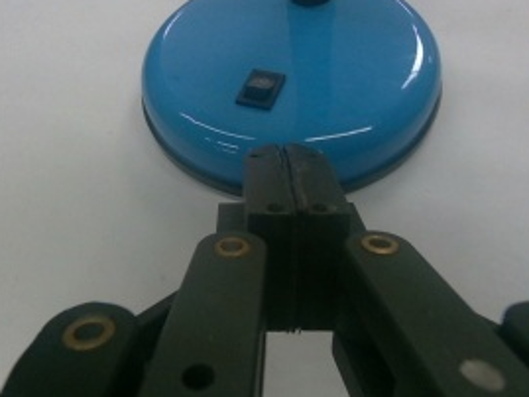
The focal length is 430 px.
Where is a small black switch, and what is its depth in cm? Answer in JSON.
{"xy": [262, 85], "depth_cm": 17.8}
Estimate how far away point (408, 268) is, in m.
0.068
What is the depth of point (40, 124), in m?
0.216
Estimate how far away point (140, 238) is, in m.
0.173
